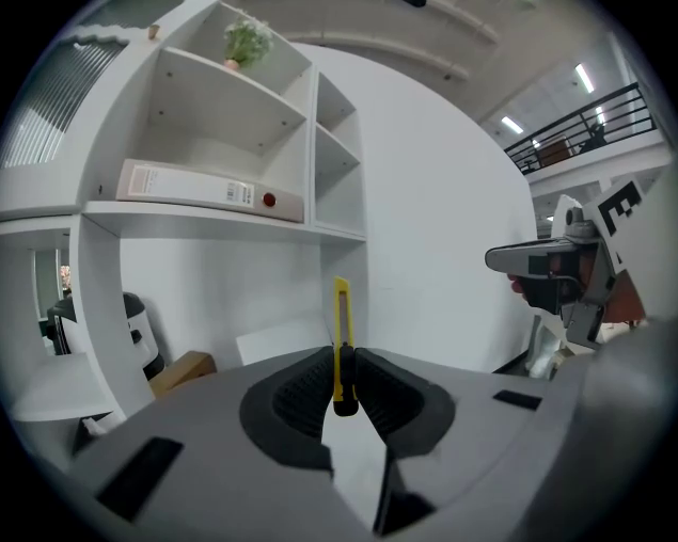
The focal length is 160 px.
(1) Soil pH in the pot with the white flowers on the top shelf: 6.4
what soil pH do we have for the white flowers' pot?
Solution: pH 6.4
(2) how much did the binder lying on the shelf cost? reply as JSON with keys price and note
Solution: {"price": null, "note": "can't tell the binder's price from the photo"}
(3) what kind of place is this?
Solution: Indoors, by white shelving, office-like
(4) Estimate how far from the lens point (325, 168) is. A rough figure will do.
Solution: Approximately 59cm.
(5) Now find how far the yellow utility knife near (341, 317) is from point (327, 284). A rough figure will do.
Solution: My estimate is 61cm.
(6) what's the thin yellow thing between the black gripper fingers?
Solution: It's a yellow utility knife.
